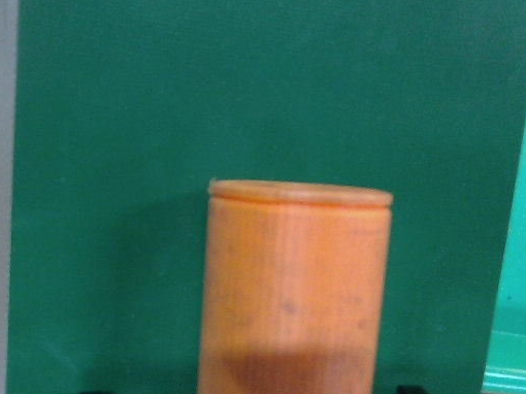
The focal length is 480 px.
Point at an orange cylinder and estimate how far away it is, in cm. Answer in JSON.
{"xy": [295, 258], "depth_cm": 12.0}
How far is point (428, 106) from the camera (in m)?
0.14
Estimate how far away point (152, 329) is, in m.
0.14
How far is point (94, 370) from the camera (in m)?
0.14
